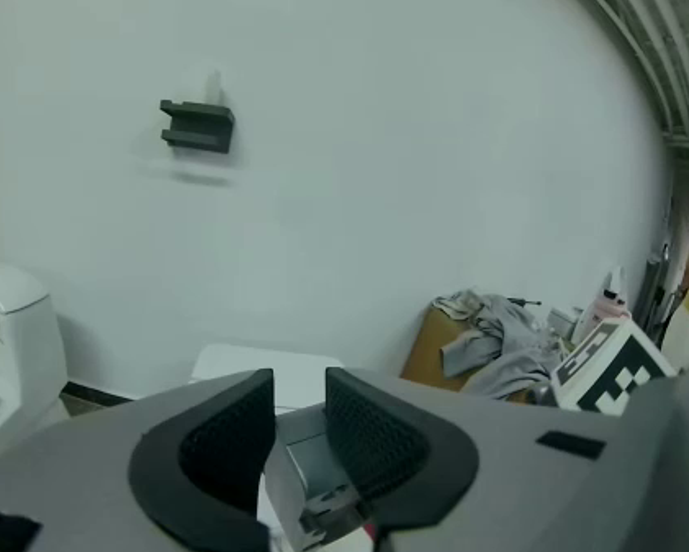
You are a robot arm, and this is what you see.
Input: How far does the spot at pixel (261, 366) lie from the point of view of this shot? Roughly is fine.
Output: 61 centimetres.
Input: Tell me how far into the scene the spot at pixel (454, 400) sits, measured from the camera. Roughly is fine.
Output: 8 centimetres.
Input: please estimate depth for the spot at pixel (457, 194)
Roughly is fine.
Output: 76 centimetres.
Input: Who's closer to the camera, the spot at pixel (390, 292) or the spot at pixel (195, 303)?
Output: The spot at pixel (195, 303).
